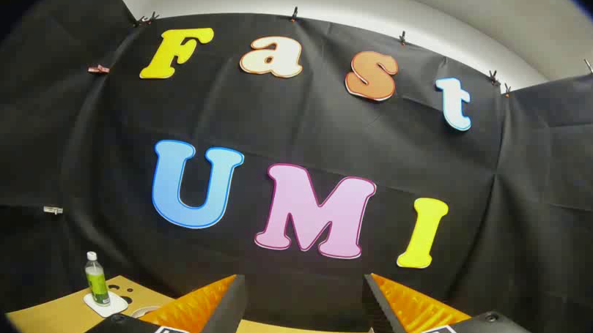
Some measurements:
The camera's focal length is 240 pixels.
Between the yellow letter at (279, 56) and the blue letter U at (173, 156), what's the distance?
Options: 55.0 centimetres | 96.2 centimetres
55.0 centimetres

